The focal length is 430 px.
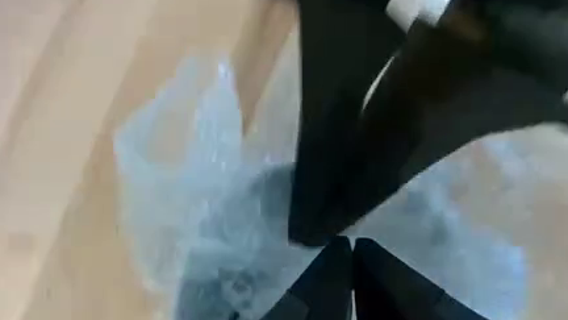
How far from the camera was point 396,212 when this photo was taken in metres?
0.210

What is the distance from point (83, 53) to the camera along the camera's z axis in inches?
8.87

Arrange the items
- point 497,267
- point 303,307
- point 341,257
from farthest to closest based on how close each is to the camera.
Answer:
point 497,267 → point 341,257 → point 303,307

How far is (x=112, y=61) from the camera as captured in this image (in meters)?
0.225

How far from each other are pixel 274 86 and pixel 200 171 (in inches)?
2.25

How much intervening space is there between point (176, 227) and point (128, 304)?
42mm

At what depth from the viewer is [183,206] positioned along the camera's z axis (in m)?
0.210

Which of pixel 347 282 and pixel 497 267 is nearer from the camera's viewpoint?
pixel 347 282

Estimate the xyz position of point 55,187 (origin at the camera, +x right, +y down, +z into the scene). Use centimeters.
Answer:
(-10.7, 1.4, 21.1)

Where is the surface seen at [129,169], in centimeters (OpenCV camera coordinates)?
(-7.4, 0.5, 21.4)

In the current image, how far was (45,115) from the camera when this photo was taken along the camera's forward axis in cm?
21.9

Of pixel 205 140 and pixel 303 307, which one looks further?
pixel 205 140

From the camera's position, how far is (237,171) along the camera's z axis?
0.213m

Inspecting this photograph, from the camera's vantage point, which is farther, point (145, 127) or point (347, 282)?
point (145, 127)

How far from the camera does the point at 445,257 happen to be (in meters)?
0.205

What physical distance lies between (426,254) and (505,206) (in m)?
0.050

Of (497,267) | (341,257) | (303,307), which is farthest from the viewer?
(497,267)

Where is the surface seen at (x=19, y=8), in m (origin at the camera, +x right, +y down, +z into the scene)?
(-0.131, -0.075, 0.230)

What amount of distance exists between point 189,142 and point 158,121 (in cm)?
1.9

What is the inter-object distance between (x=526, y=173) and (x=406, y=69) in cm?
16.3

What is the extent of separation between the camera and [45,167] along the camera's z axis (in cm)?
21.3

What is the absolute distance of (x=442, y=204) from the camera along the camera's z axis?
0.691 feet

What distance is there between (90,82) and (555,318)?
0.263 m
